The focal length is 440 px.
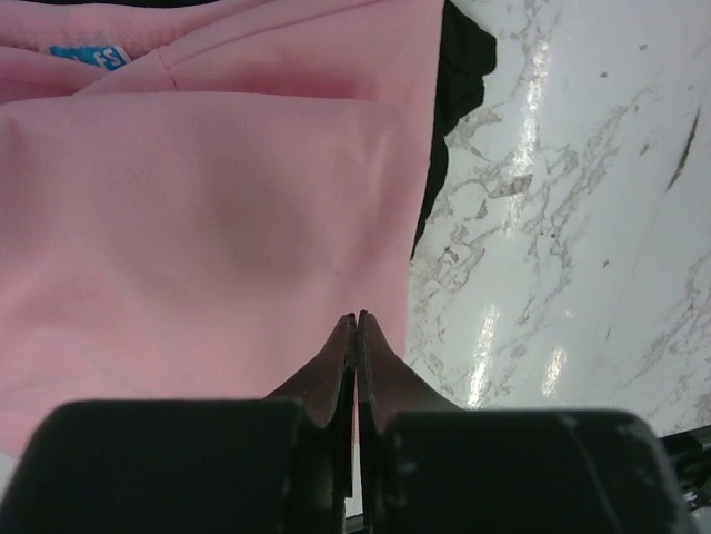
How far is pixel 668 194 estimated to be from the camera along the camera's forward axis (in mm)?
277

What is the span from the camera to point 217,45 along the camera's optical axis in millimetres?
130

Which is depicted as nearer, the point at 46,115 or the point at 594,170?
the point at 46,115

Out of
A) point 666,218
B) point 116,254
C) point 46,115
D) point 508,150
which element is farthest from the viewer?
point 666,218

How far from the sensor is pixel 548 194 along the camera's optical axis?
0.25 meters

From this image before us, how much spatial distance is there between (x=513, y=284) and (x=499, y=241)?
0.123 feet

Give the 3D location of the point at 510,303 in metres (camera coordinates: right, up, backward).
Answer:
(0.100, -0.023, -0.292)

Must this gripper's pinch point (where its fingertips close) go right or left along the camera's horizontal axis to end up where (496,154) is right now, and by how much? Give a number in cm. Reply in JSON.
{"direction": "right", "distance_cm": 7.3}

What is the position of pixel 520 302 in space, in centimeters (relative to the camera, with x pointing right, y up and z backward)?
(10.7, -2.2, -29.4)

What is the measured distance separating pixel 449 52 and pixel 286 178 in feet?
0.33

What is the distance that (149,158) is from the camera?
12.5 centimetres

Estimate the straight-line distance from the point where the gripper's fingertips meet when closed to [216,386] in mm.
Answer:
69

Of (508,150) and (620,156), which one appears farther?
(620,156)

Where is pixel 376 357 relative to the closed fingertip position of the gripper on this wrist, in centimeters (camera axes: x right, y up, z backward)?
(0.5, -0.2, 4.8)

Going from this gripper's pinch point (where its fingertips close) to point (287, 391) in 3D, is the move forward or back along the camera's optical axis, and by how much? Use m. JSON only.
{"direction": "back", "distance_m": 0.066}

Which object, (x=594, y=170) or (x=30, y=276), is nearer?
(x=30, y=276)

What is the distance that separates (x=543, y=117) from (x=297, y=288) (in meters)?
0.16

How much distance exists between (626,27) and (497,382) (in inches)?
9.44

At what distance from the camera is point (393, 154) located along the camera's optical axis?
14.5cm

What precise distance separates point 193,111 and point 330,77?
0.04 meters

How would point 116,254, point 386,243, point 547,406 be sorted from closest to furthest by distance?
point 116,254, point 386,243, point 547,406

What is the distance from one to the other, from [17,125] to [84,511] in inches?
4.73

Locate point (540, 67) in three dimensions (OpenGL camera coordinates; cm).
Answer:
(8.8, 9.9, -21.2)

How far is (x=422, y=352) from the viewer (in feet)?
0.97

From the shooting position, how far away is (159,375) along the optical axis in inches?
6.45

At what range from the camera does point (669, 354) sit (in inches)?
14.79

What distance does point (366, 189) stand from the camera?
0.478 feet
